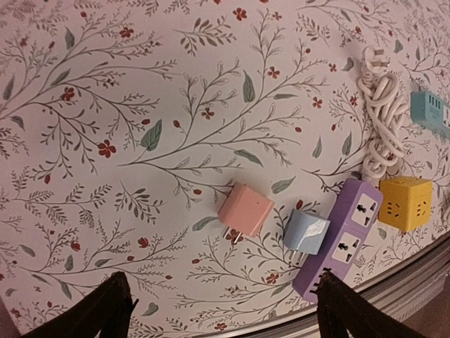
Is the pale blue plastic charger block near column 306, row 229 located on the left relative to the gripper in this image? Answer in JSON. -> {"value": false}
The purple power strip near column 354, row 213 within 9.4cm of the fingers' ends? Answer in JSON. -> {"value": false}
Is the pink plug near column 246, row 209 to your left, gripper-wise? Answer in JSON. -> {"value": false}
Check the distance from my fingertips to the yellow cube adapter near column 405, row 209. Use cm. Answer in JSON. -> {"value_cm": 27}
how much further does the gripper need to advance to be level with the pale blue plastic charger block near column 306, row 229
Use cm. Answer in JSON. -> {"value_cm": 13}
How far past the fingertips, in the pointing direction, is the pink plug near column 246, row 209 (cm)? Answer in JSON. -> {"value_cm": 12}
